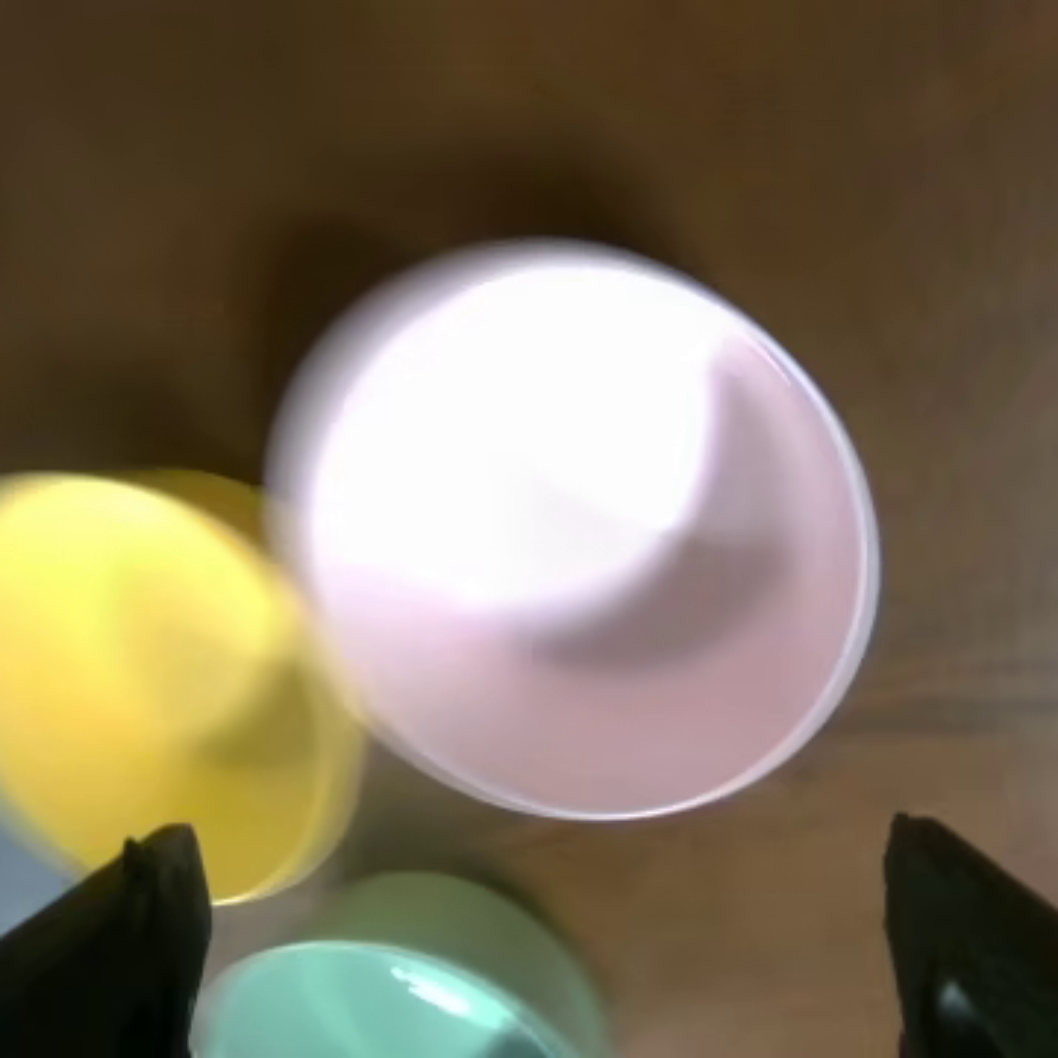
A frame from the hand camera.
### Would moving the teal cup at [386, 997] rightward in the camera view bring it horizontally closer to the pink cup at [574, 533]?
Yes.

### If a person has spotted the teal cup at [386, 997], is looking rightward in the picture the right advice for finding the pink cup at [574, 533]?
Yes.

